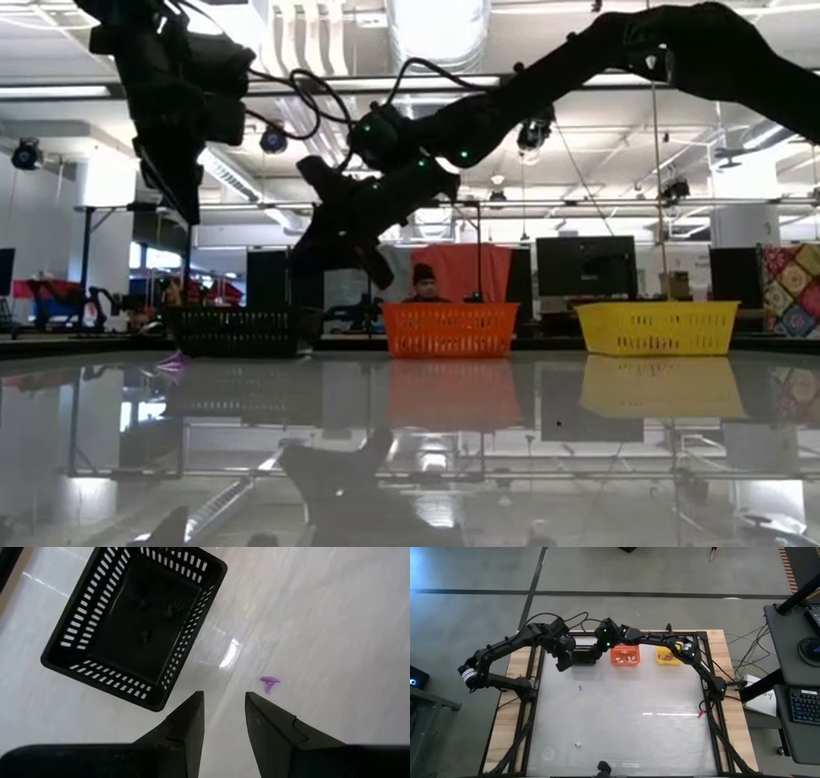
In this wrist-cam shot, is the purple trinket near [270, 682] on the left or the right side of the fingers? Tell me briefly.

Right!

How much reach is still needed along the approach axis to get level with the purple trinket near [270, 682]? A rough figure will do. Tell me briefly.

15 centimetres forward.

